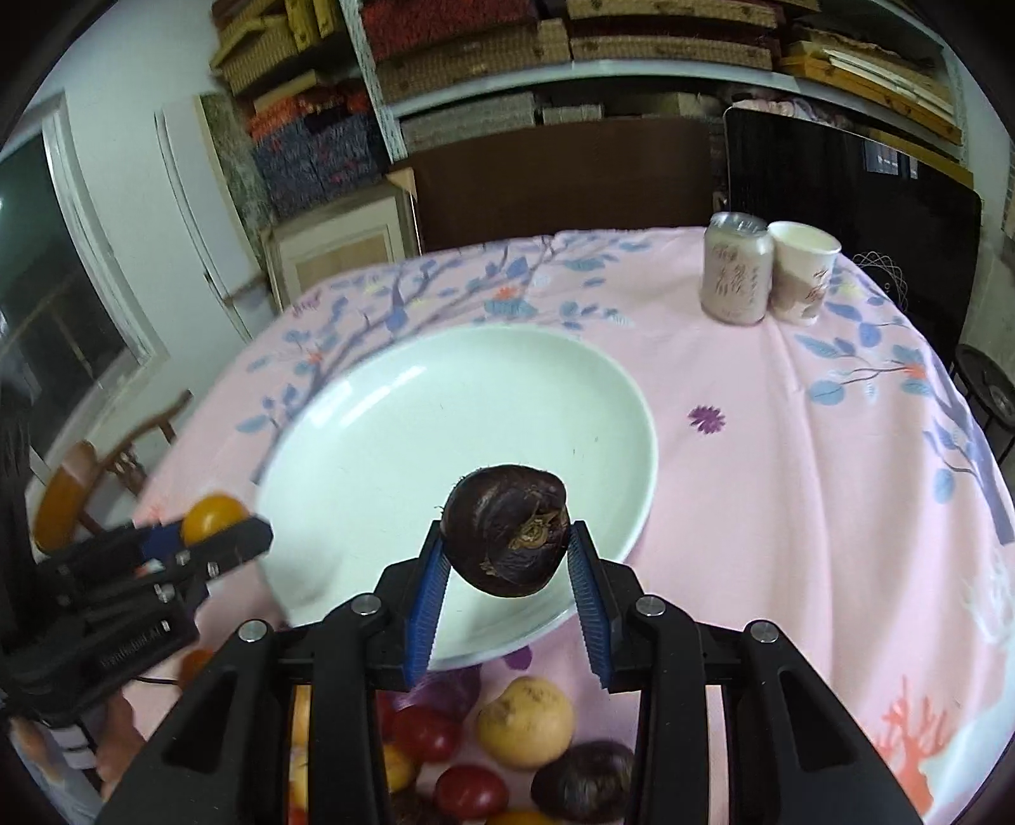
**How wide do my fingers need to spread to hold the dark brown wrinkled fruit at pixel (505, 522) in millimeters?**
36 millimeters

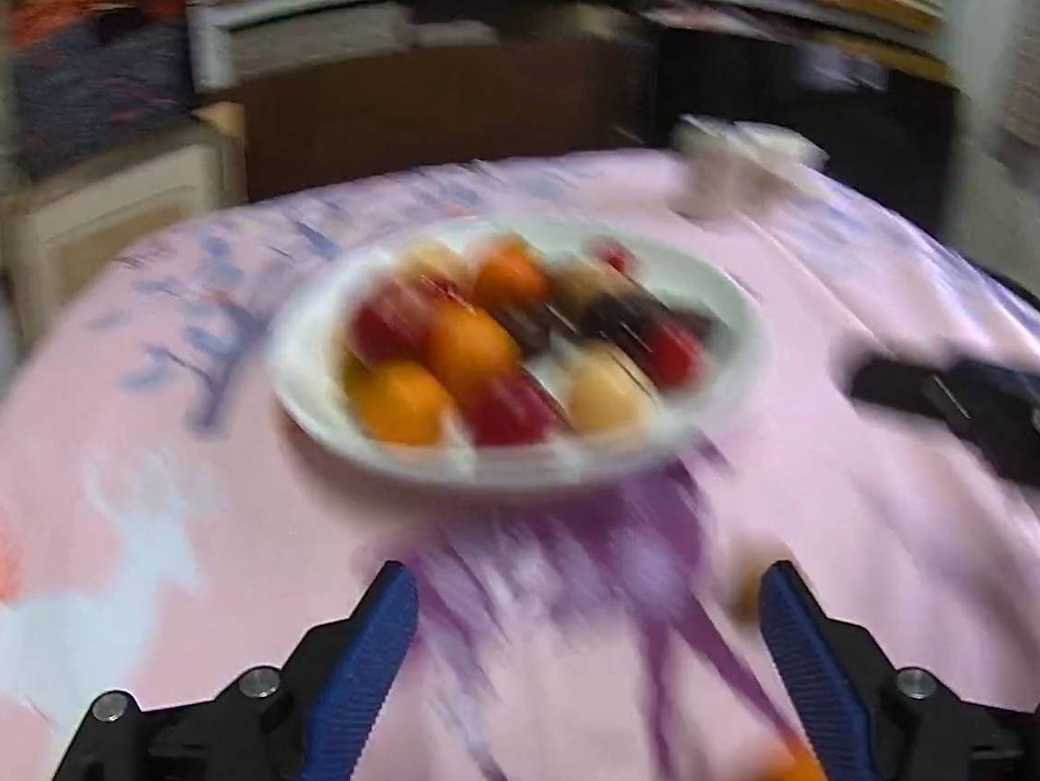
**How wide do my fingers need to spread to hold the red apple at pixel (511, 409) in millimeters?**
34 millimeters

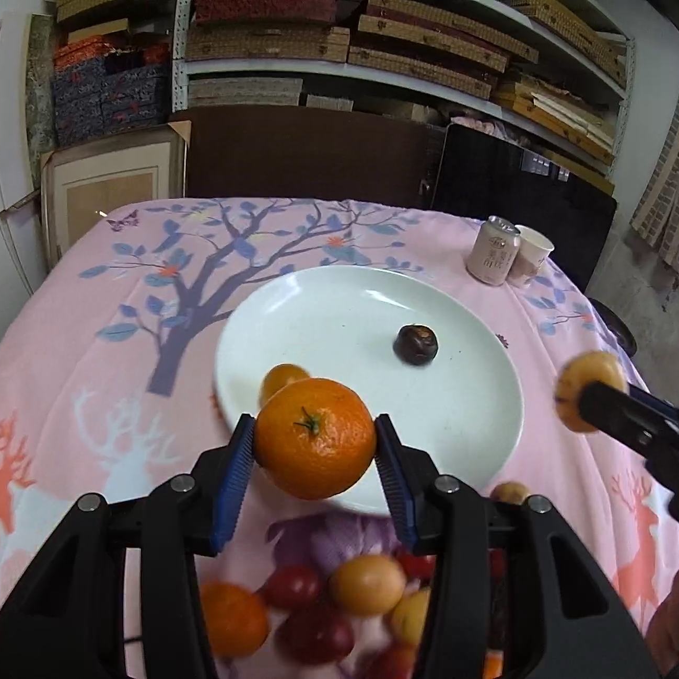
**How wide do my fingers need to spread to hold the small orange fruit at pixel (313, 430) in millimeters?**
40 millimeters

